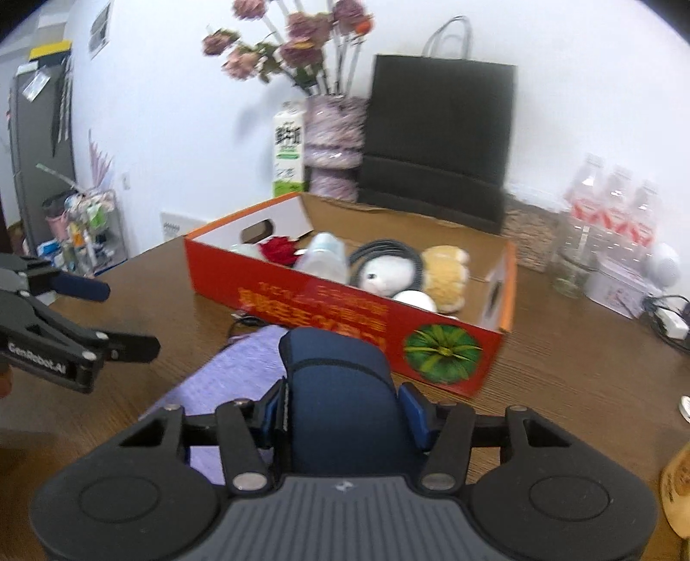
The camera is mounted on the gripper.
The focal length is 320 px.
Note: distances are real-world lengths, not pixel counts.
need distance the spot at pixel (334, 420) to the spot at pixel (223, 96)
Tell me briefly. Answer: Roughly 1.009m.
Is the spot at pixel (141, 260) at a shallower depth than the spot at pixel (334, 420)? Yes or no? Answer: no
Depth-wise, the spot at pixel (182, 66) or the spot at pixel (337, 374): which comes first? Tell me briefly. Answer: The spot at pixel (337, 374) is nearer the lens.
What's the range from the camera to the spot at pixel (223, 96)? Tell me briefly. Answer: Somewhere near 0.754m.
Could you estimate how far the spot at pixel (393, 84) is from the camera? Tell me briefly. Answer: Its depth is about 0.446m.
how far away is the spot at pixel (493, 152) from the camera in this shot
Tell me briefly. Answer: The spot at pixel (493, 152) sits about 0.414m away.
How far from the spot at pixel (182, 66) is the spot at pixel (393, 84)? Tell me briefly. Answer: Estimated: 0.863m.
